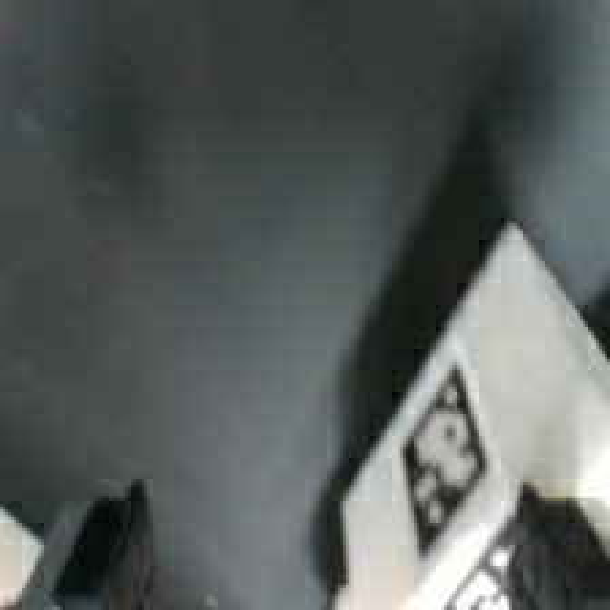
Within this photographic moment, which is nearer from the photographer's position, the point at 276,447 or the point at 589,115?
the point at 589,115

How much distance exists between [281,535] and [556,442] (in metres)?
0.077

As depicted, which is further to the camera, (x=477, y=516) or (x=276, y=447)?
(x=276, y=447)

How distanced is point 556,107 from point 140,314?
9.9cm

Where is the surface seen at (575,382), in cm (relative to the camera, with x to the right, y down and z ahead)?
(5.4, 0.9, 8.7)

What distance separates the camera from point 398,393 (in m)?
0.117

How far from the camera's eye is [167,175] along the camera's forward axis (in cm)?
9.6

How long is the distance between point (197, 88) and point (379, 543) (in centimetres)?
7.9

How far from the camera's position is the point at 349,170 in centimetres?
9.6

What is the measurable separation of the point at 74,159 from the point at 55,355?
3.2cm

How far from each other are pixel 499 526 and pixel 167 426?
0.084m

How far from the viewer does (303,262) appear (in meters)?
0.102

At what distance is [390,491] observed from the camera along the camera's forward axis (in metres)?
0.116

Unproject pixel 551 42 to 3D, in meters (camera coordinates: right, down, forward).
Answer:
(0.050, -0.030, 0.089)

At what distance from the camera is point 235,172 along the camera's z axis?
0.095 m

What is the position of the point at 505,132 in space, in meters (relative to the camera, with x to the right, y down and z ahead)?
(0.043, -0.021, 0.095)

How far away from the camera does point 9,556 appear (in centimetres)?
12.9

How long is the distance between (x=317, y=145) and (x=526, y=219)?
5.1 centimetres

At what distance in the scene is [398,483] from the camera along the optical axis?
115 mm

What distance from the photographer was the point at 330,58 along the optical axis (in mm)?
89
